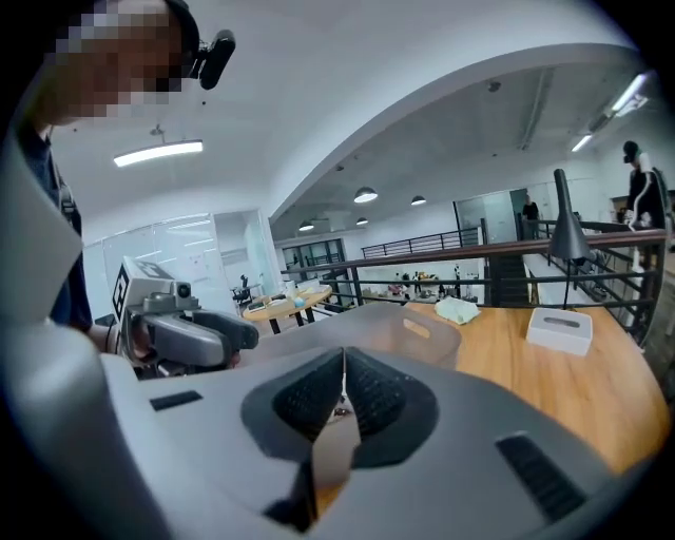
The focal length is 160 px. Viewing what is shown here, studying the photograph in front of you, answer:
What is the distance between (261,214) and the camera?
2.91 meters

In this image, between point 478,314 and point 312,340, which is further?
point 478,314

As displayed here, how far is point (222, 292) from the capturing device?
240.3cm

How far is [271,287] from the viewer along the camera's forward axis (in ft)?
10.95

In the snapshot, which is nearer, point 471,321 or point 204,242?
point 471,321

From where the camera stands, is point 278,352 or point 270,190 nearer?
point 278,352

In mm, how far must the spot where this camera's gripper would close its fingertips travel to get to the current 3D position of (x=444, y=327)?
220

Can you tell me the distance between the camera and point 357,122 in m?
1.10

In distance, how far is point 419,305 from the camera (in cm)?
81.8

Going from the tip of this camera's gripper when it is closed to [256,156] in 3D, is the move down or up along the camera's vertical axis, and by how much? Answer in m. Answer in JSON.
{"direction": "up", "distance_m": 2.280}

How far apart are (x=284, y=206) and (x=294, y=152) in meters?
0.97

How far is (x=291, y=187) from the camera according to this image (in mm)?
2163

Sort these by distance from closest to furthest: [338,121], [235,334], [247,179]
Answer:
[235,334] < [338,121] < [247,179]

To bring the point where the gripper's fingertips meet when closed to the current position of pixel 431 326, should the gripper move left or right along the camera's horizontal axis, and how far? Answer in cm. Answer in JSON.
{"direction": "right", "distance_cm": 16.7}

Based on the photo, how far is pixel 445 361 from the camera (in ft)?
0.56

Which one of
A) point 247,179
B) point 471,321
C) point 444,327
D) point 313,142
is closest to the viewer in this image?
point 444,327

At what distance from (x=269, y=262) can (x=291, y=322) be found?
1286mm

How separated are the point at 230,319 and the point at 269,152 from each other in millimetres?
3483

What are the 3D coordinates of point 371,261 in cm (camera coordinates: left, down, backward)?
(-25.7, -7.6, -149.6)

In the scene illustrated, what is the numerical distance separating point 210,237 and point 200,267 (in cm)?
55.7

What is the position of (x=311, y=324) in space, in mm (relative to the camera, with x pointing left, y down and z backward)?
(77, 129, -354)

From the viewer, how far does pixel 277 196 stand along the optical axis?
2613 millimetres

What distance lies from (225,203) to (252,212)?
0.60m

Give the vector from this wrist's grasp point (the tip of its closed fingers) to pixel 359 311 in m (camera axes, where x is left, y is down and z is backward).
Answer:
(-0.043, 0.055, -0.286)

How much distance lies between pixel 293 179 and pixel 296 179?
118 mm

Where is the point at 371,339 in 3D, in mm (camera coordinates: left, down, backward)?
(-66, 172, -367)

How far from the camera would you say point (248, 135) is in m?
1.87
